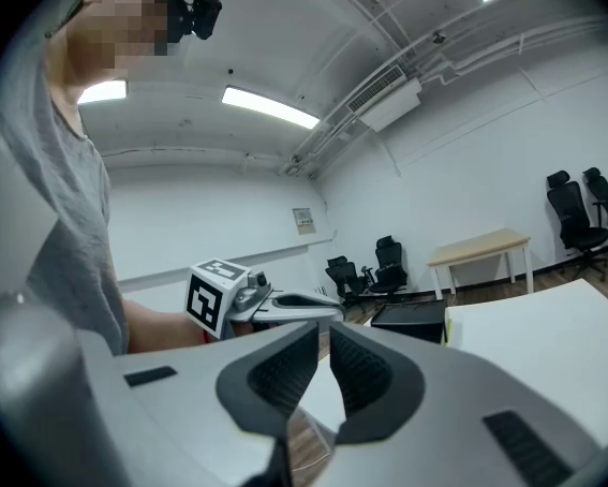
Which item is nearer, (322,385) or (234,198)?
(322,385)

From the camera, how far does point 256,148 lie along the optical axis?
2.317 metres

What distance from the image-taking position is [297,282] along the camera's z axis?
2.744 meters

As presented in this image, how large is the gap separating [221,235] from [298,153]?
6.199 ft

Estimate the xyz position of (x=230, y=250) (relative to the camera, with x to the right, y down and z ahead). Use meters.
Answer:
(-1.058, 0.100, 2.234)

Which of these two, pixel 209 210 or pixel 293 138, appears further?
pixel 293 138

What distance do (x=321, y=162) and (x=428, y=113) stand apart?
7.009 feet

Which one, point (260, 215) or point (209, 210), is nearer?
point (209, 210)

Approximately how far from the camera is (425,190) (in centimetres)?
187.4

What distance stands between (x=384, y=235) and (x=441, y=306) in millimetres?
2317

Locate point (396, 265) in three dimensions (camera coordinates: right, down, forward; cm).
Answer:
(130.0, 31.6, 207.4)

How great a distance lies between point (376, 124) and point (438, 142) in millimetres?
912

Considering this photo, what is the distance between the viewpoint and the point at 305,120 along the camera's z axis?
1.672 metres

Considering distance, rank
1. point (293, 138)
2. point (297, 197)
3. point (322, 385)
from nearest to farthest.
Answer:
1. point (322, 385)
2. point (293, 138)
3. point (297, 197)

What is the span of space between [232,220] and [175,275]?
1.091 metres

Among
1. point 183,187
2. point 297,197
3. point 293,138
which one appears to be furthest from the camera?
point 297,197

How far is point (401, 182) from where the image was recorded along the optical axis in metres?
2.120

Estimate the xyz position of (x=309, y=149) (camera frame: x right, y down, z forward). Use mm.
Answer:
(78, -1738, 2757)

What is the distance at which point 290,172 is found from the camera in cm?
303.4

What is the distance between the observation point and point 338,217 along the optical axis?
10.424 ft

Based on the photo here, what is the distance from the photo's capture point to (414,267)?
7.139ft

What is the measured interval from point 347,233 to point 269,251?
152.1 centimetres

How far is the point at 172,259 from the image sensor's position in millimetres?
1797
